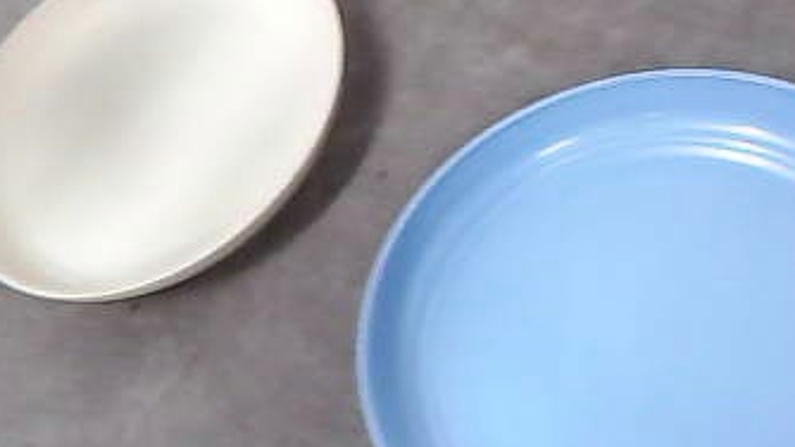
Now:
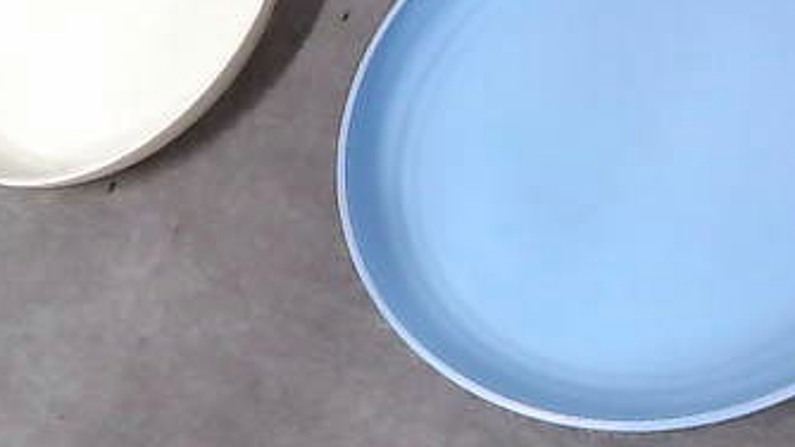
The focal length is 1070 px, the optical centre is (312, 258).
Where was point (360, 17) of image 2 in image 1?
[397, 178]
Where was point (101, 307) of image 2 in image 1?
[106, 426]
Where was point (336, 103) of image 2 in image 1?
[363, 257]
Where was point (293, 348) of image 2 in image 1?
out of view
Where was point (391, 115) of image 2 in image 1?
[416, 278]
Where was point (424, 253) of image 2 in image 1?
[434, 417]
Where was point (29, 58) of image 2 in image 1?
[70, 171]
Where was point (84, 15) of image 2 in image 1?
[129, 139]
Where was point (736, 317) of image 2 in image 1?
out of view
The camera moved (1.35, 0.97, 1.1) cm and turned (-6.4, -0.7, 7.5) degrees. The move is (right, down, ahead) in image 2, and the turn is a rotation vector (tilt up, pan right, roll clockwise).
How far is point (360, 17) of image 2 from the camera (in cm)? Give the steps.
In image 1: (397, 178)
Lens distortion: small
Corrected for the turn = (397, 178) rotated by (6.4, 0.7, -7.5) degrees = (392, 45)
Parallax in x = 392 - 360 = 32 px
Pixels from centre = 392 - 312 = 80 px
Depth = (focal length * move right - pixels from centre * move ahead) / parallax = (1070 * 1.35 - 80 * 1.1) / 32 = (1444.5 - 88) / 32 = 1356.5 / 32 = 42.4 cm
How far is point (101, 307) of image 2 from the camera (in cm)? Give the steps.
In image 1: (106, 426)
Lens distortion: small
Corrected for the turn = (106, 426) rotated by (6.4, 0.7, -7.5) degrees = (138, 329)
Parallax in x = 138 - 101 = 37 px
Pixels from centre = 138 - 312 = -174 px
Depth = (focal length * move right - pixels from centre * move ahead) / parallax = (1070 * 1.35 - (-174) * 1.1) / 37 = (1444.5 - (-191.4)) / 37 = 1635.9 / 37 = 44.2 cm
